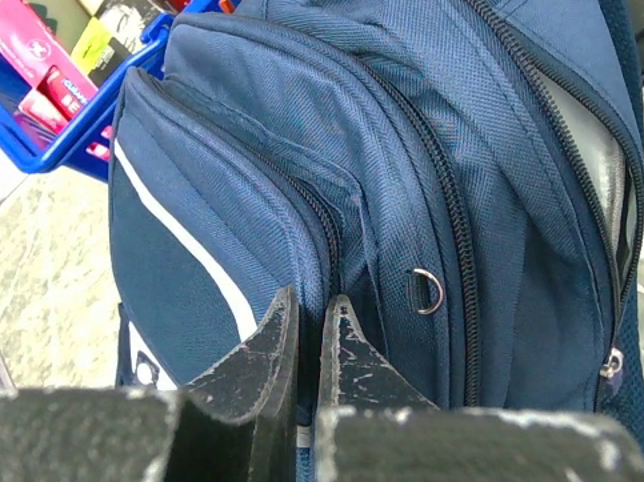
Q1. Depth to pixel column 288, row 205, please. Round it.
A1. Estimated at 6 in.

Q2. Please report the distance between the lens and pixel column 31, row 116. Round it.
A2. It's roughly 17 in from the lens.

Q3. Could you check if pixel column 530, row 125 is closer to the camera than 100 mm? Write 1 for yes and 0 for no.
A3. 0

